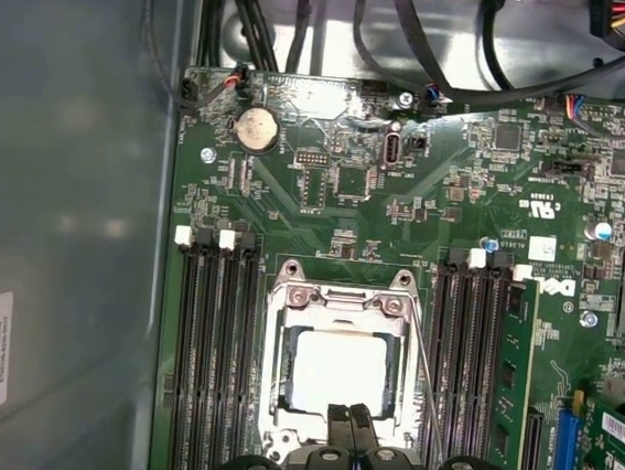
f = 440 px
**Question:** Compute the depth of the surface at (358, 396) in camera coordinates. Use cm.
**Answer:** Approximately 20.5 centimetres

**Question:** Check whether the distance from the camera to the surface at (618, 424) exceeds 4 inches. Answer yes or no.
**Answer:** Yes

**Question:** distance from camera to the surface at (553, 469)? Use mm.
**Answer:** Approximately 209 millimetres

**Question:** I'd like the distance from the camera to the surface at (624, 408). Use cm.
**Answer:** Approximately 17.7 centimetres

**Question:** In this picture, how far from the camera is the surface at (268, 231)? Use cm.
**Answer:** Approximately 21.6 centimetres

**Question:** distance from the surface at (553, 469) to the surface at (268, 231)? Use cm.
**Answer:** Approximately 18.5 centimetres

